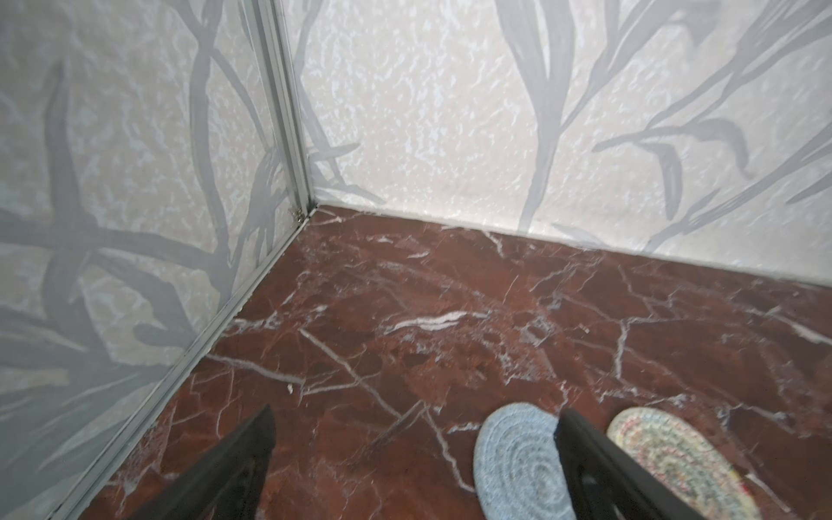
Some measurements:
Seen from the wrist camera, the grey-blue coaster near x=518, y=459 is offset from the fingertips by 8.6 centimetres to the right.
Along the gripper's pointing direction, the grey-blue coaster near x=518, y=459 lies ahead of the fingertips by 8.1 centimetres.
